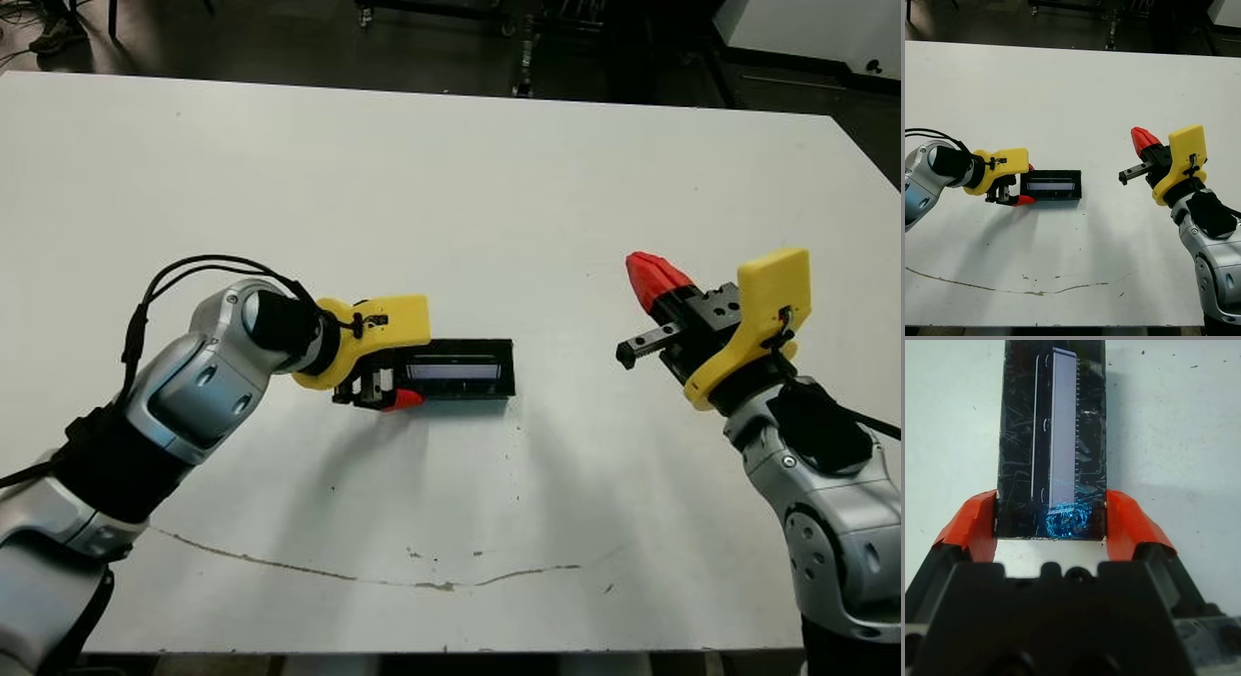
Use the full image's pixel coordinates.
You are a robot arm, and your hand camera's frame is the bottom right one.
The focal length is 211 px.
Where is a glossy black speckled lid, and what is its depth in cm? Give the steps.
Location: (1020, 445)
Edge pixels: (999, 440), (1106, 440)
Apparent size = 1106 - 999 = 107 px
Physical size ≈ 5.7 cm
Distance = focal length · physical size / apparent size = 211 · 5.7 / 107 = 11.2 cm
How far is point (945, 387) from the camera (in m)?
0.182
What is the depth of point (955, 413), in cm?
17.7
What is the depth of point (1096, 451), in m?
0.113
